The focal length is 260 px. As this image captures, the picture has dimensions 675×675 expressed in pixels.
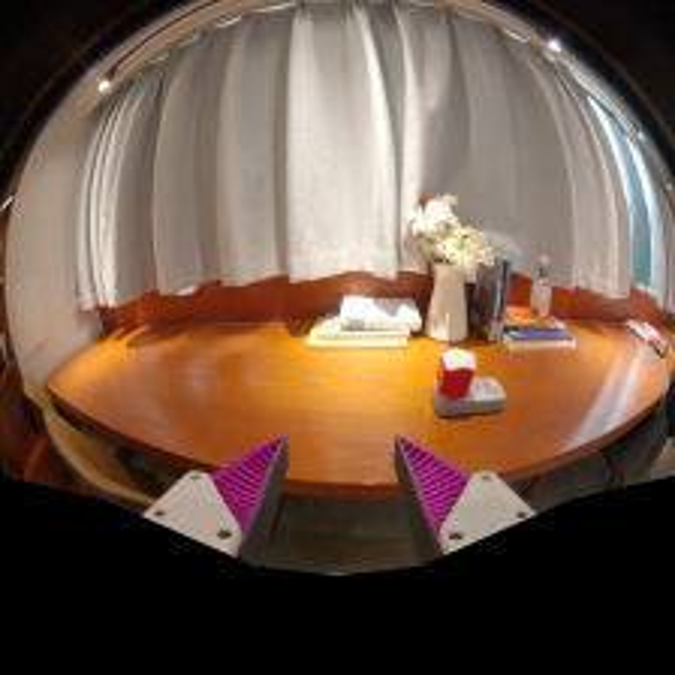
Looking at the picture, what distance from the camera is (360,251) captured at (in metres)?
0.761

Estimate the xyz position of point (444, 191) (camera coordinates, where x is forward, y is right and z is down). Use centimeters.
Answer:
(66.3, 32.2, -44.1)

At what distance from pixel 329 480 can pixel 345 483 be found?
2.2 cm

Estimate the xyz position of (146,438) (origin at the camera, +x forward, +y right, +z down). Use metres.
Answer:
(0.399, -0.394, 0.209)

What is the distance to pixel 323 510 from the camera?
3.231 ft

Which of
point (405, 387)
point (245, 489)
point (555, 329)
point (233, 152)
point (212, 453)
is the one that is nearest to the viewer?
point (245, 489)

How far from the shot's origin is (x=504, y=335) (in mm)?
648

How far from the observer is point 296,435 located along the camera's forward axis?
1.392 feet

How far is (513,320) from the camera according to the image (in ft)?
2.172

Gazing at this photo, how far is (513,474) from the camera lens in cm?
29.8

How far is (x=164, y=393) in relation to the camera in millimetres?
547

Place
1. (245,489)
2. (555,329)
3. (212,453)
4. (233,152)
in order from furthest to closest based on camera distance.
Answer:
(555,329) → (233,152) → (212,453) → (245,489)

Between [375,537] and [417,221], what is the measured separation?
1132 mm

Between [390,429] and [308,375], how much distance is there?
9.64 inches

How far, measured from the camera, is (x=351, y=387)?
0.544 meters

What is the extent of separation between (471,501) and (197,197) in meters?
1.010

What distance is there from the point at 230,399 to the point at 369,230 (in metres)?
0.562

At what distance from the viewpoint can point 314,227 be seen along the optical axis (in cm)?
65.7

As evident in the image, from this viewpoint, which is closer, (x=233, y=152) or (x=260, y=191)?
(x=233, y=152)

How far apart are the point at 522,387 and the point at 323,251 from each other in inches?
23.98

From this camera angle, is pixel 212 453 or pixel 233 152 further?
pixel 233 152

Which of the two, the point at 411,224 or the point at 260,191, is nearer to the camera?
the point at 411,224

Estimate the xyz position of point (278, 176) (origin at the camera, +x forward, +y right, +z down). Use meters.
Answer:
(0.689, -0.183, -0.494)
